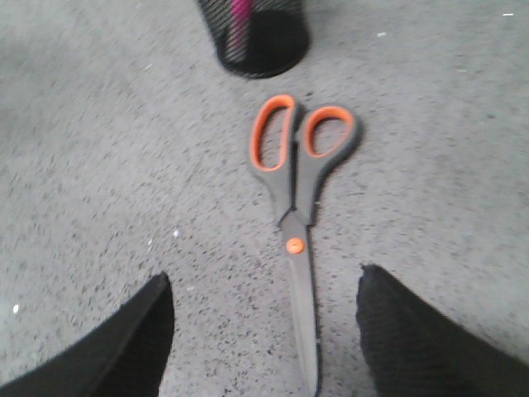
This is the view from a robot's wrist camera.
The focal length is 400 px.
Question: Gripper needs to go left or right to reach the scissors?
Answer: Right.

